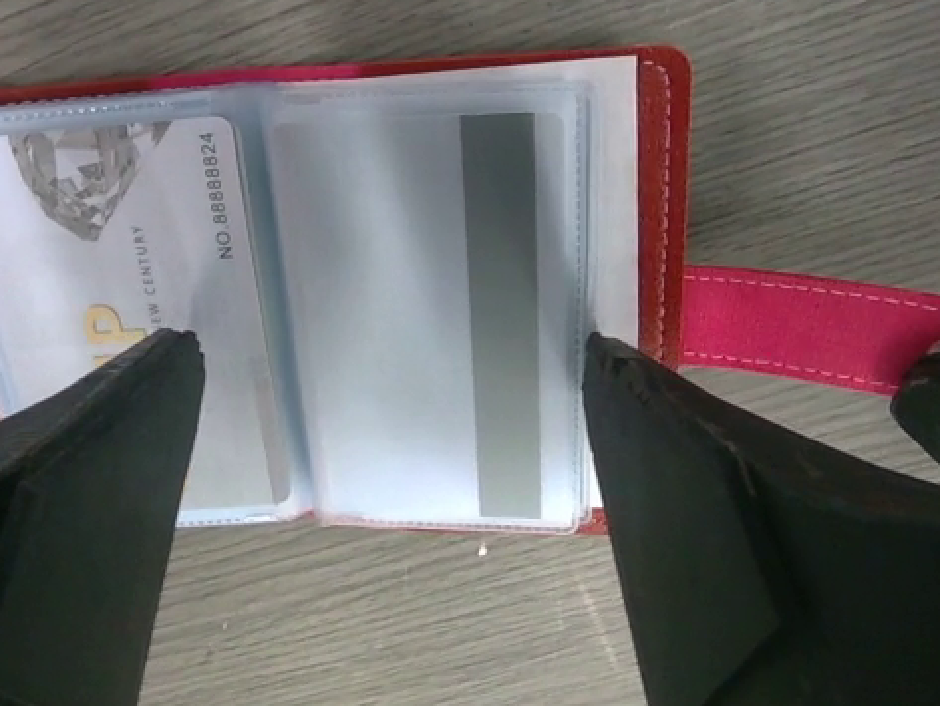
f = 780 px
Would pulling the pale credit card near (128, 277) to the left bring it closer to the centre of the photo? No.
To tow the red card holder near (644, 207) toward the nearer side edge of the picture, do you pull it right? Yes.
